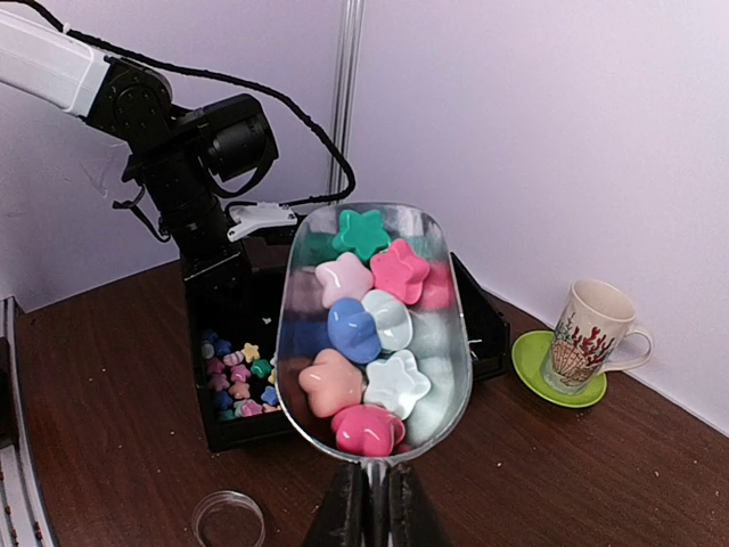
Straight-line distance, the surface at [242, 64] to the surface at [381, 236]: 62 centimetres.
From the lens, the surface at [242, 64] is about 60 centimetres away.
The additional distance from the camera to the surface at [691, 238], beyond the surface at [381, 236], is 25 centimetres.
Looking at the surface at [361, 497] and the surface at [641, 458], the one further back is the surface at [641, 458].
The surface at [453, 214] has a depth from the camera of 70 centimetres.
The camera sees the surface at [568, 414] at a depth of 43 centimetres.
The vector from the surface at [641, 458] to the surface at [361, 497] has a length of 49 centimetres.
